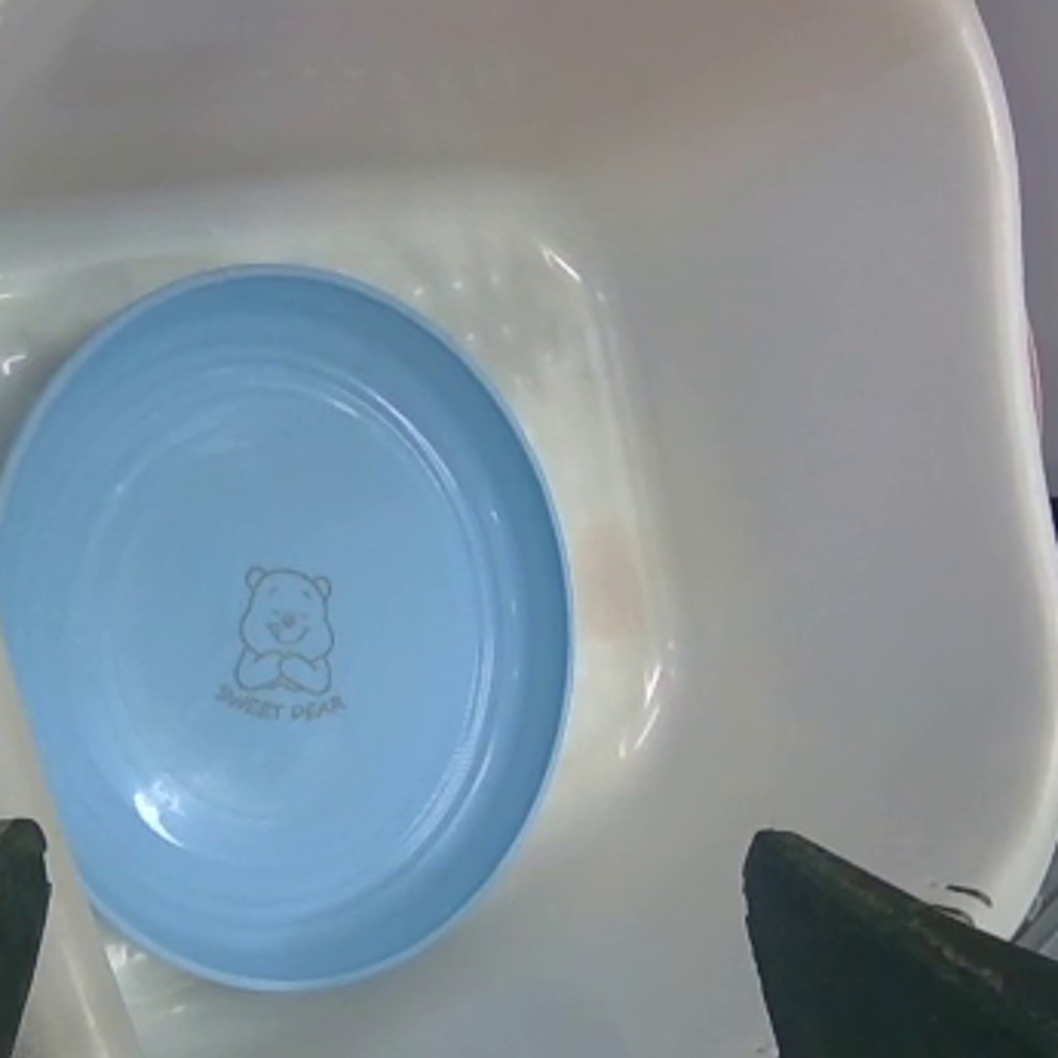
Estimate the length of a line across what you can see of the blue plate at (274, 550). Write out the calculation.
True size ~ 20.1 cm
Edge pixels: (183, 282), (404, 958)
Size in pixels = sqrt((404 - 183)**2 + (958 - 282)**2) = 711 px
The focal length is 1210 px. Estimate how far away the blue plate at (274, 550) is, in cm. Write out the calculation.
Depth = focal length * true size / size in pixels = 1210 * 20.1 / 711 = 34.2 cm
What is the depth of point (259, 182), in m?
0.339
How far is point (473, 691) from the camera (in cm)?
39.1
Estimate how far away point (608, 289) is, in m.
0.428
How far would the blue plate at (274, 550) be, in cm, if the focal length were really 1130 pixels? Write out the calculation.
Depth = focal length * true size / size in pixels = 1130 * 20.1 / 711 = 31.9 cm
